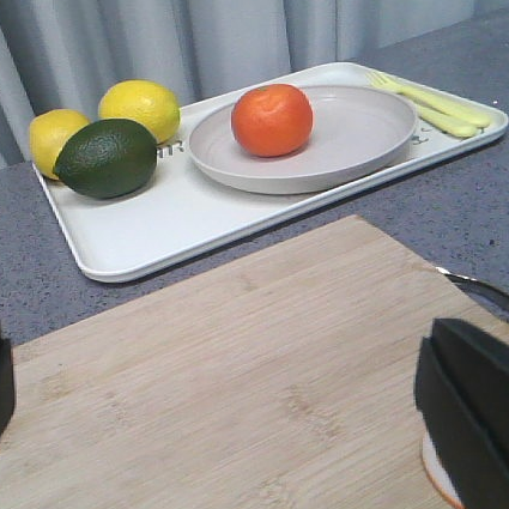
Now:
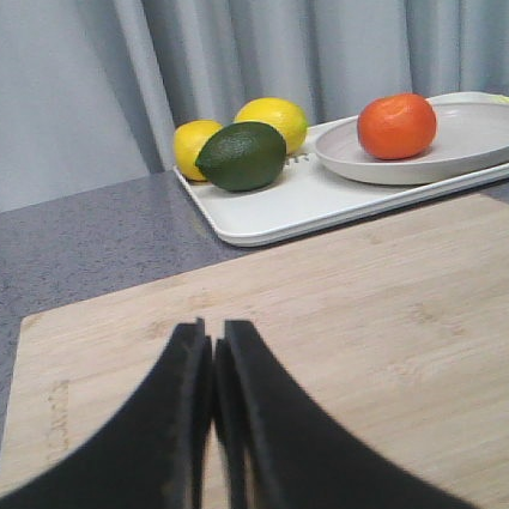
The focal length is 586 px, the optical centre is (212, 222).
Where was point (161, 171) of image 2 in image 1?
[19, 162]
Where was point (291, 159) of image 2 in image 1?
[165, 149]
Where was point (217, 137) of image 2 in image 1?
[77, 139]
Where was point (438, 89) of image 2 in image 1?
[316, 57]
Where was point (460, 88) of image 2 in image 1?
[337, 57]
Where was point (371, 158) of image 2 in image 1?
[248, 155]
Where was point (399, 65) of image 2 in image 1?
[276, 32]
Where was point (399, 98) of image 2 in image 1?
[274, 92]
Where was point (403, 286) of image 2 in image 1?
[277, 359]
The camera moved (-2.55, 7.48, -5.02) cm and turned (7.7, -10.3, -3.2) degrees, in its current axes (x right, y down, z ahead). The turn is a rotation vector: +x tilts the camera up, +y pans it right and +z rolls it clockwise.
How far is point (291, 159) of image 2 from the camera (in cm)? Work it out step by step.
Match in image 1: (165, 149)
Lens distortion: small
Corrected for the turn = (165, 149) rotated by (-7.7, 10.3, 3.2) degrees = (273, 229)
Shift in y = 229 - 159 = 70 px
Pixels from centre = 229 - 222 = 7 px
Depth = (focal length · move down - pixels from centre · move ahead) / shift = (586 · 7.48 - 7 · (-5.02)) / 70 = (4383.28 - (-35.14)) / 70 = 4418.42 / 70 = 63.1 cm
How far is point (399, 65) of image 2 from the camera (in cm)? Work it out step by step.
Match in image 1: (276, 32)
Lens distortion: small
Corrected for the turn = (276, 32) rotated by (-7.7, 10.3, 3.2) degrees = (390, 117)
Shift in y = 117 - 65 = 52 px
Pixels from centre = 117 - 222 = -105 px
Depth = (focal length · move down - pixels from centre · move ahead) / shift = (586 · 7.48 - (-105) · (-5.02)) / 52 = (4383.28 - 527.1) / 52 = 3856.18 / 52 = 74.2 cm
